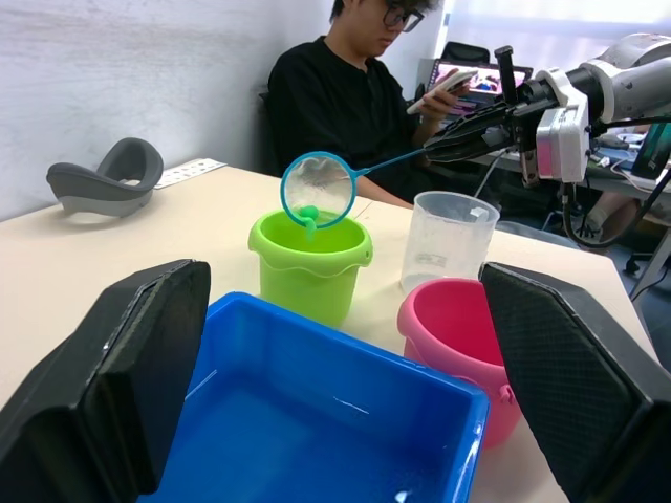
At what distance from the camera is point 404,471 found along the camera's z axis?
0.270m

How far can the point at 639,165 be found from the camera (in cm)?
120.4

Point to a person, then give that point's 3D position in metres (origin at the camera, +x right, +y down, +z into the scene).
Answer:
(351, 105), at (0.054, -0.372, 1.074)

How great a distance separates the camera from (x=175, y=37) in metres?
0.774

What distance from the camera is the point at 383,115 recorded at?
45.91 inches

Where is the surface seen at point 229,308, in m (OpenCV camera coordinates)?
(-0.076, 0.044, 0.308)

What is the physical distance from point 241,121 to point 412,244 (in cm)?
68.2

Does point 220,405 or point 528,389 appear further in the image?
point 220,405

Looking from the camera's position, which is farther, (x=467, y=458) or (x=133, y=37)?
(x=133, y=37)

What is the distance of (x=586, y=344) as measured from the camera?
0.064 meters

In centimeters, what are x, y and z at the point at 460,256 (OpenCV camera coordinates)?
(14.3, 0.8, 45.7)

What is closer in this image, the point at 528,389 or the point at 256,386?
the point at 528,389

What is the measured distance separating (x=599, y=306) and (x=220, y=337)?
0.275 metres

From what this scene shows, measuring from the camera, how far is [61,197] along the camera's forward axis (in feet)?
1.864

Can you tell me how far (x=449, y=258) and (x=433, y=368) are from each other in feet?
0.686

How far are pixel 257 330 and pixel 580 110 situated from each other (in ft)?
0.932

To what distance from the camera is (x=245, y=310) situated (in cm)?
31.4

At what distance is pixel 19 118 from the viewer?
574 millimetres

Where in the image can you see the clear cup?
[448, 239]
